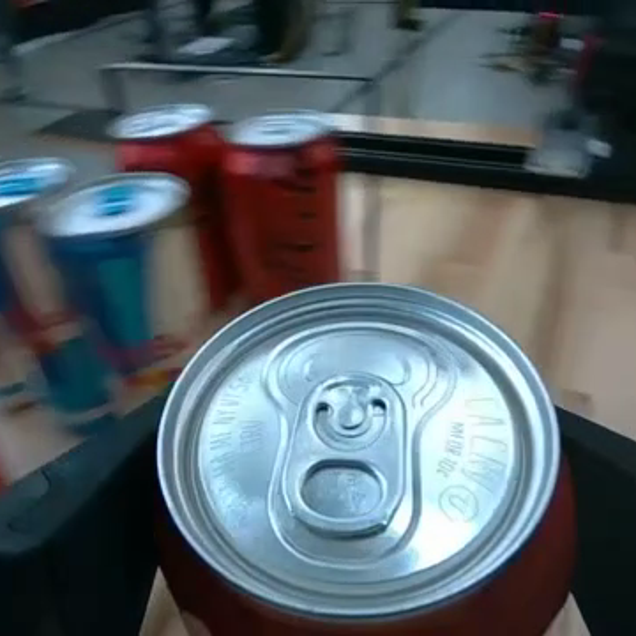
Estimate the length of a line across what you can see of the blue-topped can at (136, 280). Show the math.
Physical size ≈ 5.1 cm
Edges: (77, 305), (198, 254)
Size in the image = √((198 - 77)² + (305 - 254)²) = 131 px
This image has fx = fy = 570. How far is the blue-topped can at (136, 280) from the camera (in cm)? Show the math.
Distance = focal length × physical size / size in the image = 570 × 5.1 / 131 = 22.2 cm
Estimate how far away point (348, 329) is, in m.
0.092
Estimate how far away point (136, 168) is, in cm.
32.0
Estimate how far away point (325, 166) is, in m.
0.297
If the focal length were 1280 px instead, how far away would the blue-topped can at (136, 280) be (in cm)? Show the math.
Distance = focal length × physical size / size in the image = 1280 × 5.1 / 131 = 49.8 cm
